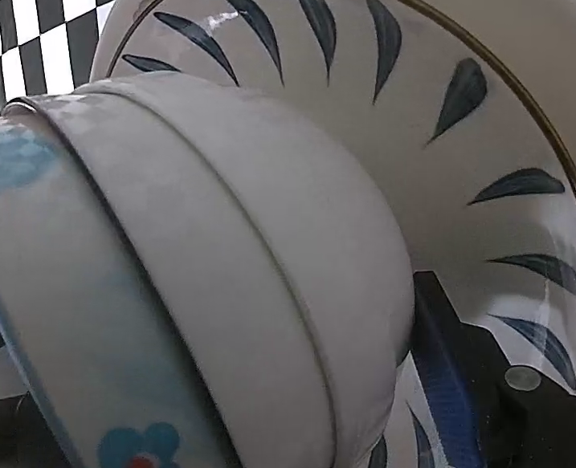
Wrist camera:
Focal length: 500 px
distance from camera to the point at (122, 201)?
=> approx. 7.7 centimeters
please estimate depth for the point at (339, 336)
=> approx. 9.0 centimeters
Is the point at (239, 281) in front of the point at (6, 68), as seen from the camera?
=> yes
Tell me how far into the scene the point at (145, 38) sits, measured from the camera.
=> approx. 15.4 centimeters
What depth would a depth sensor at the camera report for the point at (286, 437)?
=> approx. 8.3 centimeters
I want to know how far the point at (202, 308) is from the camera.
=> approx. 7.6 centimeters
